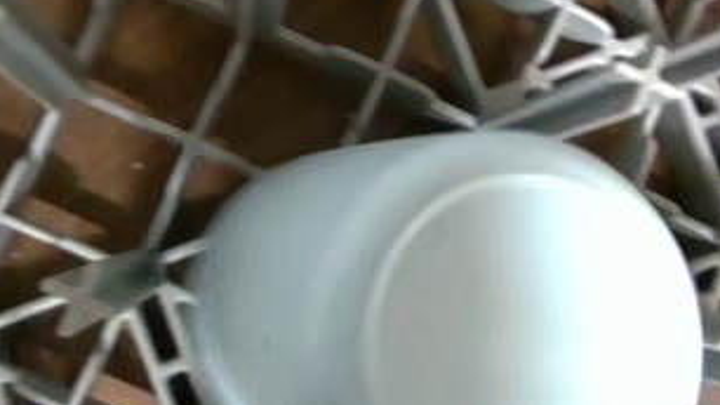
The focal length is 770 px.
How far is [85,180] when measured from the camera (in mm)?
208

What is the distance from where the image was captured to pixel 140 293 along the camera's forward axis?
188mm

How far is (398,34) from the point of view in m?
0.206

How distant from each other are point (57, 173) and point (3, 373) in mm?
56

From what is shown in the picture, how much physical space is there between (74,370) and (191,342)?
0.036 meters

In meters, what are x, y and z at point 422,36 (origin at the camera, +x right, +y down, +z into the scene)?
(0.017, -0.046, 0.216)

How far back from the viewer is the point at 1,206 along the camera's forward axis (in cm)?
18.4

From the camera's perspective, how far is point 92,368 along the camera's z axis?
0.187m

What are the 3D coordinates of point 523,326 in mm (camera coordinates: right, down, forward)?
(22, 17, 105)

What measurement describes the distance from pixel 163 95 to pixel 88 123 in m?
0.022

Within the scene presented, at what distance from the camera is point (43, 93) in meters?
0.175

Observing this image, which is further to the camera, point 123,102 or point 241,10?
point 123,102

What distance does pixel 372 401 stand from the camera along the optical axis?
100 millimetres

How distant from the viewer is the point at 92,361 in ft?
0.616

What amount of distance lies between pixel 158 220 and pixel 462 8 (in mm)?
104

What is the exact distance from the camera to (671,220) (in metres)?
0.221

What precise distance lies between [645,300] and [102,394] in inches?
5.65

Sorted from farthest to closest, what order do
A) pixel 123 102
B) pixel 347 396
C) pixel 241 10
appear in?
pixel 123 102
pixel 241 10
pixel 347 396

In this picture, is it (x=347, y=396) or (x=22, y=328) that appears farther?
(x=22, y=328)

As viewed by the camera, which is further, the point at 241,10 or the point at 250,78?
the point at 250,78

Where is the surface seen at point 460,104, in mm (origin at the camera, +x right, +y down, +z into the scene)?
(27, -27, 216)

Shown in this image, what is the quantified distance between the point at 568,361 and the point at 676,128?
0.139m

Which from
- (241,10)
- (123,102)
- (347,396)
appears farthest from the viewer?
(123,102)
